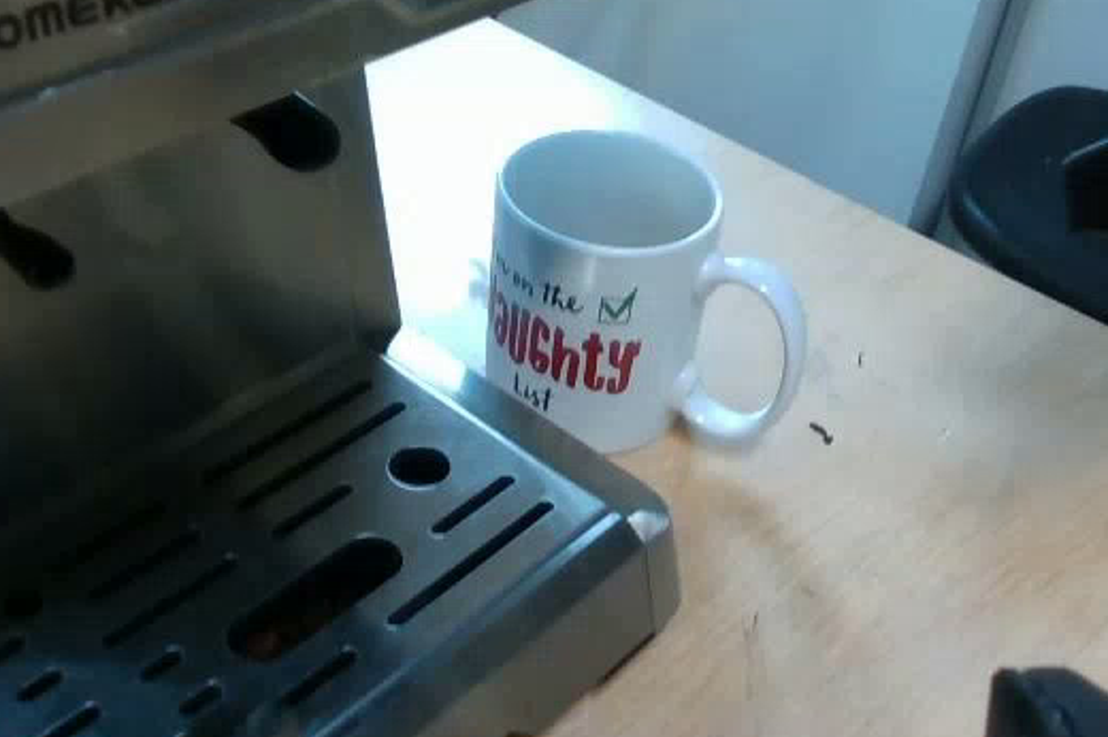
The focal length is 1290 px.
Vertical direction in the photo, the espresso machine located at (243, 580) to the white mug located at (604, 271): up.
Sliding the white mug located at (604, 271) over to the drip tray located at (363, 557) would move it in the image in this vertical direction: down.
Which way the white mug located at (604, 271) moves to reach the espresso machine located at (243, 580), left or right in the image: left.
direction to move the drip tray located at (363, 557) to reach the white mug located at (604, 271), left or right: right
